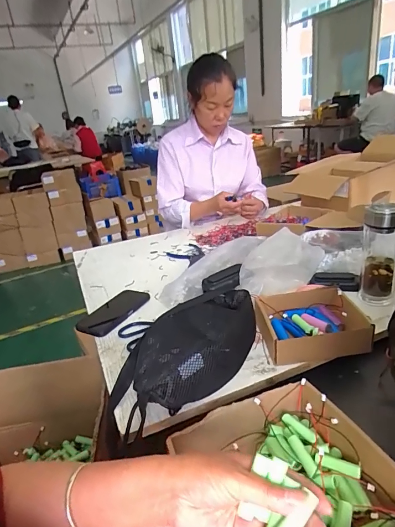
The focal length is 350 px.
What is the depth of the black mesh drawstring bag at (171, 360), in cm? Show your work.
Edge pixels: (239, 264), (110, 458)
Real size ≈ 36.7 cm
Size in pixels = sqrt((239 - 110)^2 + (458 - 264)^2) = 233 px
Distance = focal length * real size / size in pixels = 350 * 36.7 / 233 = 55.1 cm
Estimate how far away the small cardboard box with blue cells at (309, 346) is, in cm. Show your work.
Edge pixels: (263, 340), (371, 321)
Real size ≈ 19.0 cm
Size in pixels = sqrt((371 - 263)^2 + (340 - 321)^2) = 110 px
Distance = focal length * real size / size in pixels = 350 * 19.0 / 110 = 60.5 cm
